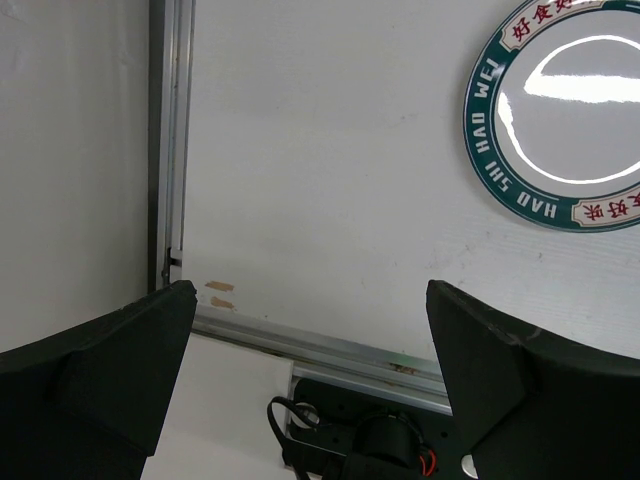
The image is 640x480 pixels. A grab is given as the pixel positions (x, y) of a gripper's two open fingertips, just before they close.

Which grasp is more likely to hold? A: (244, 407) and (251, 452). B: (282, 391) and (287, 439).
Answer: B

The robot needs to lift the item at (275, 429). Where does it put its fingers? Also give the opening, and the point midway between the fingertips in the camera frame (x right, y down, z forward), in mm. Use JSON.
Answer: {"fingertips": [[257, 390], [309, 437]], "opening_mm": 70, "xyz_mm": [-39, 167, 389]}

